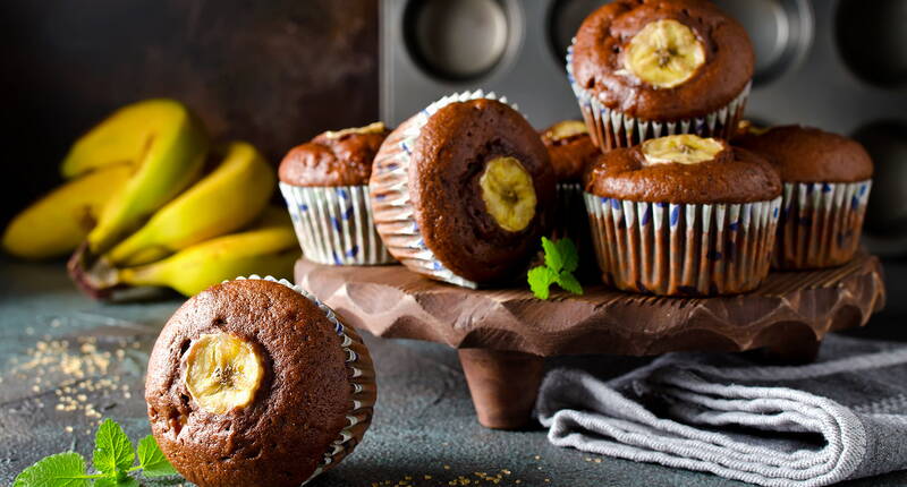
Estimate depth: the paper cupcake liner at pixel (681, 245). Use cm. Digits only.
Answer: 54.5
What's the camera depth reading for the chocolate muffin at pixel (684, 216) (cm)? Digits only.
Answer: 53.9
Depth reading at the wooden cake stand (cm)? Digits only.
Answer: 53.1
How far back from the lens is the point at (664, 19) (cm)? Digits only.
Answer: 58.1
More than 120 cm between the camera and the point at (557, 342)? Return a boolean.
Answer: false
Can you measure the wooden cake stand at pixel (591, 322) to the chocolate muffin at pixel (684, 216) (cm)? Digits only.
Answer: 5.1
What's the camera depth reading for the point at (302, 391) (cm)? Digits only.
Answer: 49.2
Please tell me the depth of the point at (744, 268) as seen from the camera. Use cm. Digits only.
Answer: 54.8
